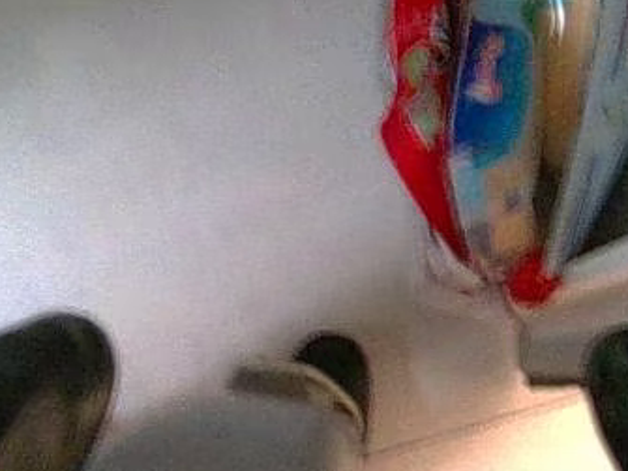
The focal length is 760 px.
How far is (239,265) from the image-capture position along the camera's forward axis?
2.184 ft

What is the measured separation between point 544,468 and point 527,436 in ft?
0.101

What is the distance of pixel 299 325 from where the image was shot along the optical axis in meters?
0.657

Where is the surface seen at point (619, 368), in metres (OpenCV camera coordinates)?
(0.038, 0.017, 0.094)

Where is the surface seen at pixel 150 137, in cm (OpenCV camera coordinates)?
(-14.8, -8.7, 68.3)

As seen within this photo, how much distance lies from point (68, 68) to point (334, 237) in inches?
11.36

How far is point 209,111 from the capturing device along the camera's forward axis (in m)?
0.688

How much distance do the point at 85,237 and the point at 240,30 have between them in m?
0.235

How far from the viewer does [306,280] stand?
2.180 ft

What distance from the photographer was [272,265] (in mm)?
666

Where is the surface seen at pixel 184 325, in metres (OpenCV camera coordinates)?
(-0.114, 0.079, 0.656)

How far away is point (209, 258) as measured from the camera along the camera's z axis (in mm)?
666

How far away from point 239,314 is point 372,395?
13.5cm

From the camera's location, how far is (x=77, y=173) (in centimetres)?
67.7

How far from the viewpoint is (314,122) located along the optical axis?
27.07 inches

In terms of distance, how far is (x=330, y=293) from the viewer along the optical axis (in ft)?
2.174

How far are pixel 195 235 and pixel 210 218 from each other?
0.020 metres
